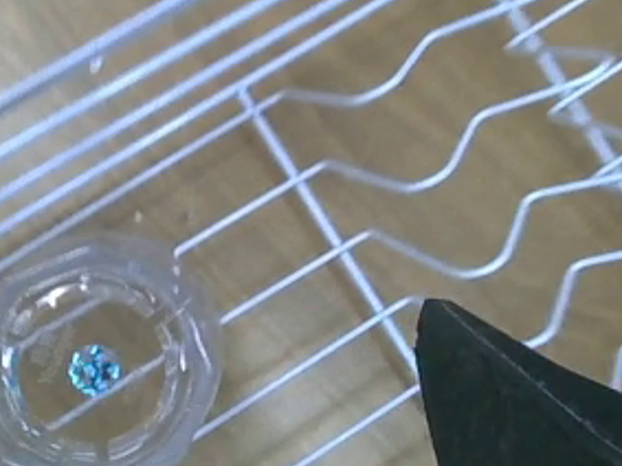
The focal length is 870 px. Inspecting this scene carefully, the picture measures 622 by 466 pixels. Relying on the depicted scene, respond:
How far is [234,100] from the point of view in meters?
0.351

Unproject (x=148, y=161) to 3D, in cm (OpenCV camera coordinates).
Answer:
(-6.6, -2.9, 34.3)

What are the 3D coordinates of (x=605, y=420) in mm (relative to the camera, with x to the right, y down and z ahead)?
(31, 20, 96)

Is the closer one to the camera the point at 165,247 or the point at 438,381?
the point at 438,381

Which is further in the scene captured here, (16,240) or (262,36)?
(262,36)

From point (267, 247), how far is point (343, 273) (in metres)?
0.033

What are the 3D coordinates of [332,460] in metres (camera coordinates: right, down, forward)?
(0.008, 0.089, 0.345)

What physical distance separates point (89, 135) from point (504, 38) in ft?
0.588

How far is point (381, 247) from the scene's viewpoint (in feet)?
1.172

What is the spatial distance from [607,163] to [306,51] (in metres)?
0.134

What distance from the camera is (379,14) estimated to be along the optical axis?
0.366 m

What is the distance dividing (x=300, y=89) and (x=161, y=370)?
127mm

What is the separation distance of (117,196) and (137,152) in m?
0.020

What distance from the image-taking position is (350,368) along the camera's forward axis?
35.0cm

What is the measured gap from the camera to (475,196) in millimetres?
366

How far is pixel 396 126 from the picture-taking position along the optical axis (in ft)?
1.191

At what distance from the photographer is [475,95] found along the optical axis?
37.0 cm

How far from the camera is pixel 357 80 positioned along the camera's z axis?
36.2 cm

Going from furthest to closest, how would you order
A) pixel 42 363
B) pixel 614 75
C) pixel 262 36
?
1. pixel 614 75
2. pixel 262 36
3. pixel 42 363

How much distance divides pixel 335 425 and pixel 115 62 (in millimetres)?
170

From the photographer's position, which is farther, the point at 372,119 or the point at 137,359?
the point at 372,119

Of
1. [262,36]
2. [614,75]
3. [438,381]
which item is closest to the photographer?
[438,381]

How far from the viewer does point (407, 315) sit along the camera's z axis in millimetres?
356
